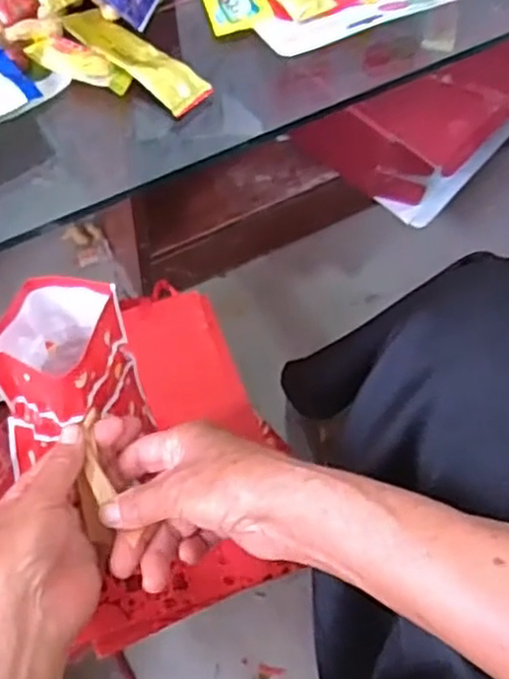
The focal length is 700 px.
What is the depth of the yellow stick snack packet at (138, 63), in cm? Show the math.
Endpoints: (78, 12), (196, 106)
Physical span ≈ 9.7 cm
Apparent span = √((196 − 78)² + (106 − 12)²) = 151 px
Distance from the camera = focal length × physical span ÷ apparent span = 700 × 9.7 ÷ 151 = 45.0 cm
